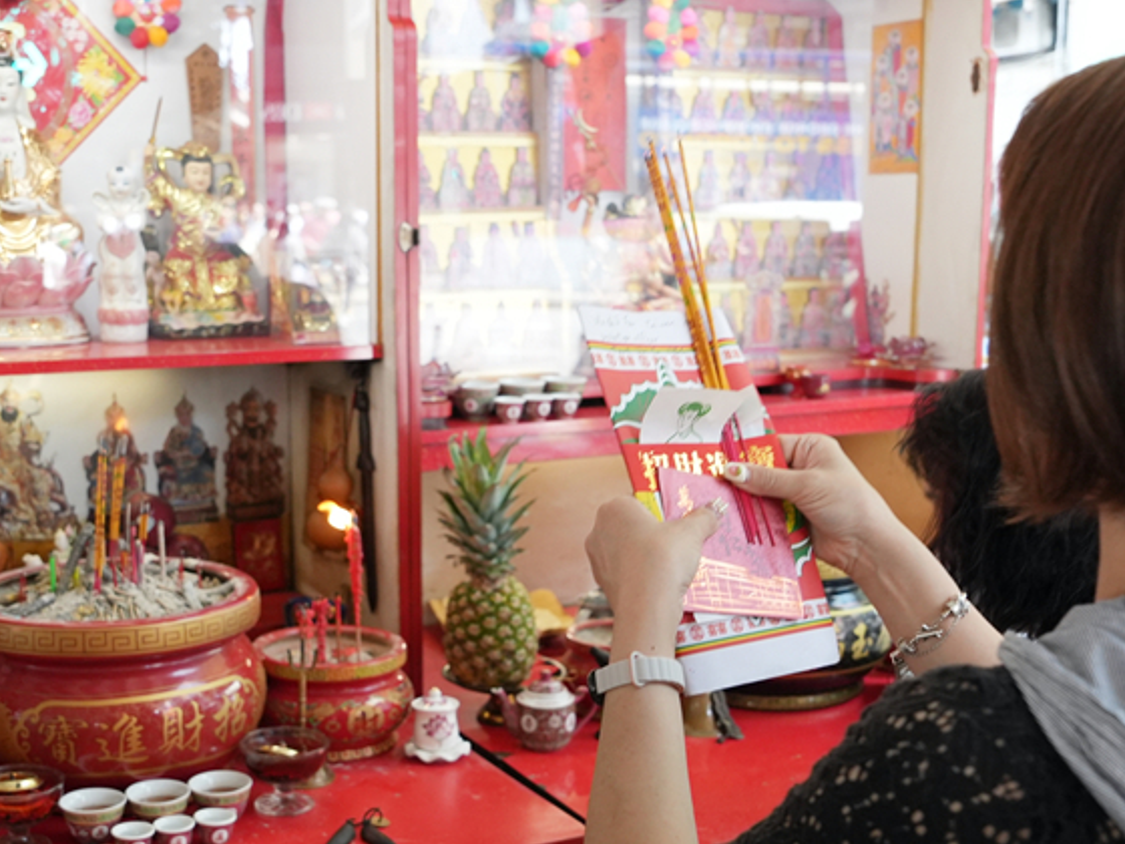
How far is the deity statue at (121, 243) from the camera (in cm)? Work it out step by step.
Edges: (119, 165), (124, 342)
True size ≈ 32.6 cm
Apparent size = √((124 − 119)² + (342 − 165)²) = 177 px
Focal length ≈ 1460 px
Distance from the camera = focal length × true size ÷ apparent size = 1460 × 32.6 ÷ 177 = 268.9 cm
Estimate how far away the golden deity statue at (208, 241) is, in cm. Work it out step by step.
Edges: (193, 143), (201, 337)
True size ≈ 36.3 cm
Apparent size = √((201 − 193)² + (337 − 143)²) = 194 px
Distance from the camera = focal length × true size ÷ apparent size = 1460 × 36.3 ÷ 194 = 273.2 cm
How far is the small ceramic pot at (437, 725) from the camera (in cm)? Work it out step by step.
Edges: (433, 688), (433, 763)
True size ≈ 12.6 cm
Apparent size = 763 − 688 = 75 px
Distance from the camera = focal length × true size ÷ apparent size = 1460 × 12.6 ÷ 75 = 245.3 cm
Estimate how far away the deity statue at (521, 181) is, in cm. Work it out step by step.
Edges: (521, 147), (521, 208)
True size ≈ 13.2 cm
Apparent size = 208 − 147 = 61 px
Distance from the camera = focal length × true size ÷ apparent size = 1460 × 13.2 ÷ 61 = 315.9 cm
